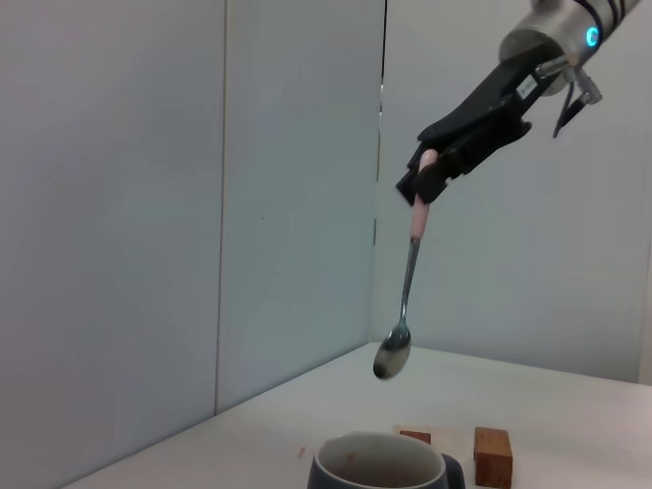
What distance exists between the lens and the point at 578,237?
90.9 cm

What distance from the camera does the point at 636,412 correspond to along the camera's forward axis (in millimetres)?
731

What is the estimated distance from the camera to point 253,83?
703mm

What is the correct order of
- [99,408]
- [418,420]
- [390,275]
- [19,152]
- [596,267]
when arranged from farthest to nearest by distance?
[390,275]
[596,267]
[418,420]
[99,408]
[19,152]

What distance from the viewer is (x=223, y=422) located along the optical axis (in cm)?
65.9

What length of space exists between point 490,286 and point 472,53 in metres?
0.36

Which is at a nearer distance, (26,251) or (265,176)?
(26,251)

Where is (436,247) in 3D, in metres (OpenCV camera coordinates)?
(0.188, 0.000, 0.995)

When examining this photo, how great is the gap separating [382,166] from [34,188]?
0.65m

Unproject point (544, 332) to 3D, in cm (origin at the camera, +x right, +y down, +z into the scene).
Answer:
(33.6, 12.8, 93.1)

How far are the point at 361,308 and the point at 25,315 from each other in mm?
604

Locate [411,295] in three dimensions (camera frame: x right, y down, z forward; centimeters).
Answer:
(15.0, 8.0, 101.4)

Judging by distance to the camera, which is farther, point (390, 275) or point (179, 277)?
point (390, 275)

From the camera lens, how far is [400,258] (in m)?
1.02

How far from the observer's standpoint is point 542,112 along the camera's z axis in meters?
0.92

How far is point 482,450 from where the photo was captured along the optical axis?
0.54m

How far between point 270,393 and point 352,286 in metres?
0.27

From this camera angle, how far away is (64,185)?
492 millimetres

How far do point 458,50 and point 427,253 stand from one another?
32.0 centimetres

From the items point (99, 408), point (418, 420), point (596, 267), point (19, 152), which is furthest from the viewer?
point (596, 267)

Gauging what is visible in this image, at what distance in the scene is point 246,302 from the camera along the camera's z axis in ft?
2.35

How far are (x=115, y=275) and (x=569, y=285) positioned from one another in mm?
660

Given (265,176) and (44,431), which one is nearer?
(44,431)
